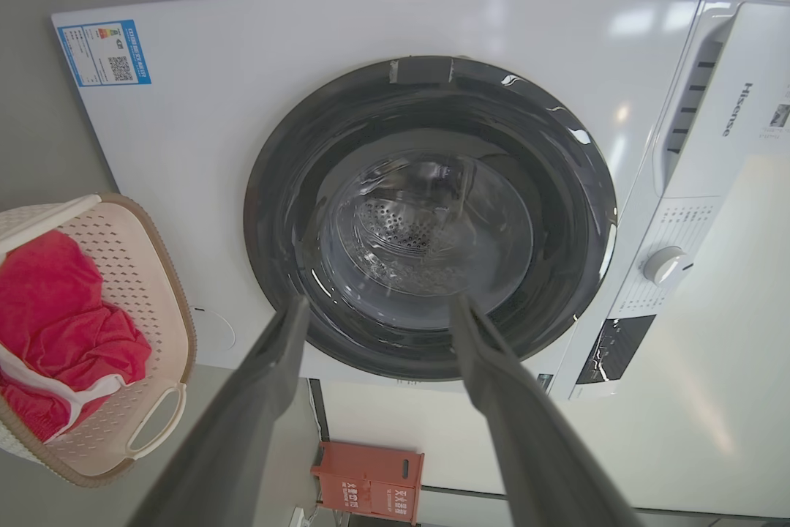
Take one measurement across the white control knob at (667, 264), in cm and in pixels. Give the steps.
True span ≈ 5.6 cm
Opposite edges: (652, 280), (682, 250)
Span in pixels = √((682 - 652)² + (280 - 250)²) = 42 px
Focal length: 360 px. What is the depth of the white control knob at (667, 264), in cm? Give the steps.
Distance from the camera = focal length · true span / span in pixels = 360 · 5.6 / 42 = 48.0 cm
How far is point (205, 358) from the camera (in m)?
0.761
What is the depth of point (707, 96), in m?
0.402
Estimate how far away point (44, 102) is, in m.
0.464
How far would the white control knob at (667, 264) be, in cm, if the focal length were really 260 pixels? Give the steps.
Distance from the camera = focal length · true span / span in pixels = 260 · 5.6 / 42 = 34.7 cm
